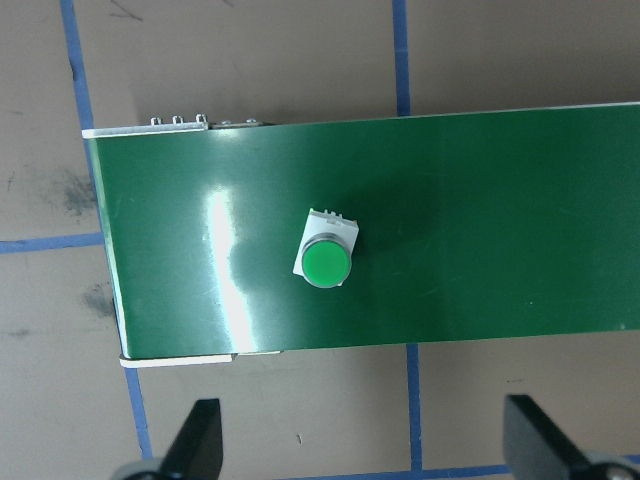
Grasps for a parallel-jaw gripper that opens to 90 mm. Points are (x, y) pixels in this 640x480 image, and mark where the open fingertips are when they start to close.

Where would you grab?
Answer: [[267, 238], [384, 255]]

